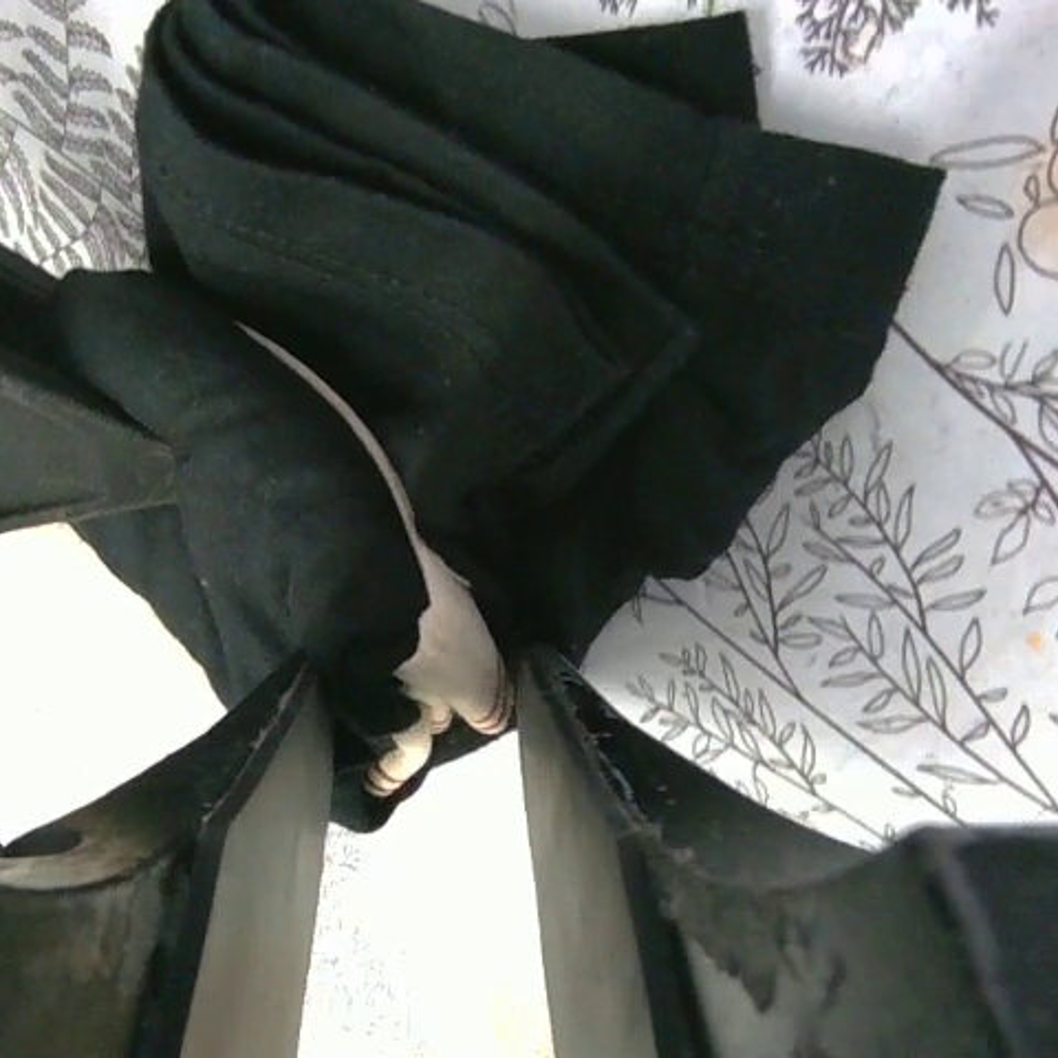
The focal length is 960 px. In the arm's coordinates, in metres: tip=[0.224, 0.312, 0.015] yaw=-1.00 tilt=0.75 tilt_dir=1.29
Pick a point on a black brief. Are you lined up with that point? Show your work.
Black brief: pixel (457, 289)
Going straight down, the gripper lands at: (427, 657)
Gap right in the image ≈ 0.012 m
Gap up in the image ≈ 0.057 m
Image right, in the arm's axes = (cos(yaw), sin(yaw)) = (cos(-1.00), sin(-1.00)) = (0.540, -0.841)
Image up, in the arm's axes = (-sin(yaw), cos(yaw)) = (0.841, 0.540)
Move = gap right * image right + gap up * image up = 0.012 * (0.540, -0.841) + 0.057 * (0.841, 0.540) = (0.054, 0.021) m
Target = tip + move = (0.224, 0.312) + (0.054, 0.021) = (0.278, 0.333) m
Length of the move = sqrt(0.054^2 + 0.021^2) = 0.058 m
Lined up (within 0.02 m)? 0.058 >= 0.02, so no
